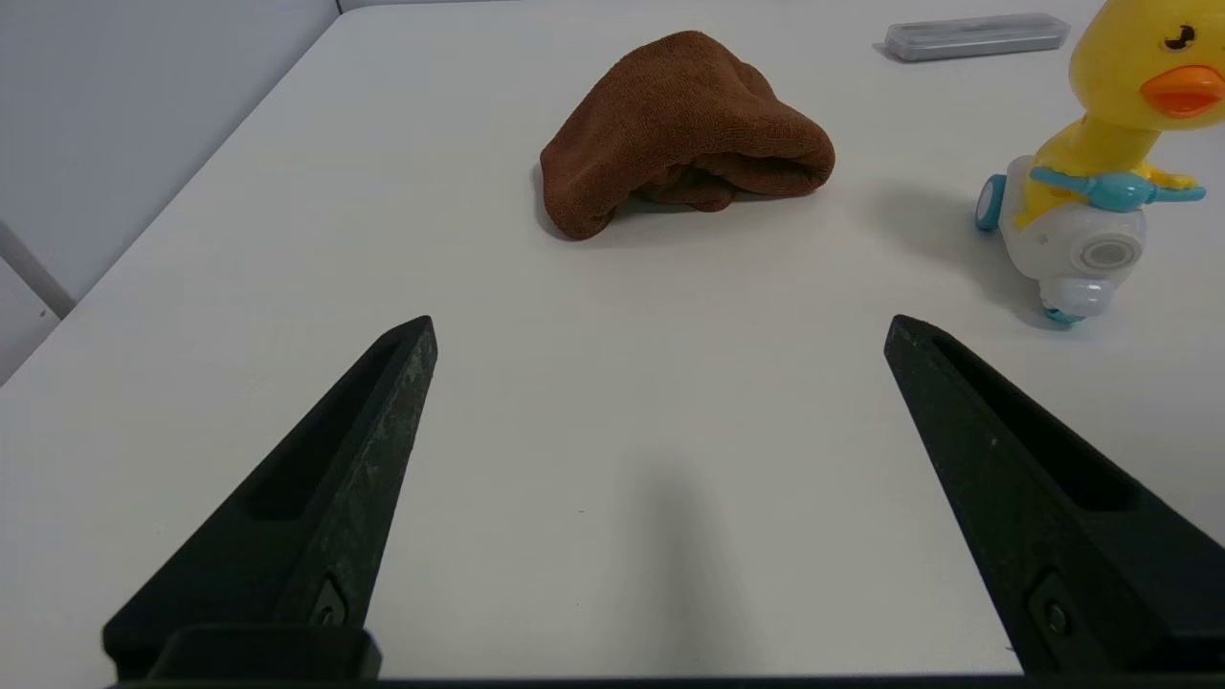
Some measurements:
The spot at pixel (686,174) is 0.7 in above the table.
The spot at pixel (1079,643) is 3.8 in above the table.
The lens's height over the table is 6.9 in.
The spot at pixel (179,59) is 1.9 in above the table.
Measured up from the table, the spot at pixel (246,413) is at 0.0 in.
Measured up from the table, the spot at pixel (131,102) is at 1.8 in.
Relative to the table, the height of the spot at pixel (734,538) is 0.0 in.
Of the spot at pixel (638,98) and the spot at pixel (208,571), the spot at pixel (638,98) is lower.
